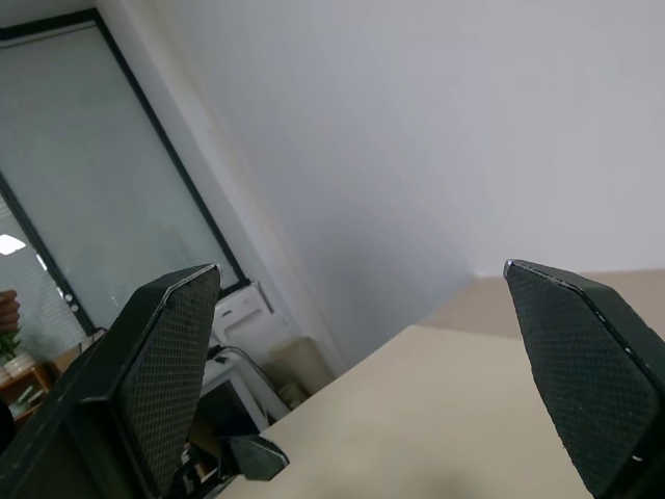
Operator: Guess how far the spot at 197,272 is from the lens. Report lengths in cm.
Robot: Approx. 8.8cm
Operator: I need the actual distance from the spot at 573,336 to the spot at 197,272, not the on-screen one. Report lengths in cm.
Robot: Approx. 7.5cm
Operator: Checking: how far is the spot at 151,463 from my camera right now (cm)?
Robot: Approx. 6.4cm
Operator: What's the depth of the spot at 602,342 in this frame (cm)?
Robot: Approx. 6.7cm
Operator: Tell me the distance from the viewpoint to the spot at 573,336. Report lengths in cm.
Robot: Approx. 7.5cm
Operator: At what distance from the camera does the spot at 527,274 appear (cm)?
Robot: Approx. 9.3cm
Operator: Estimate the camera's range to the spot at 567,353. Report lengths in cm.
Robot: Approx. 7.7cm
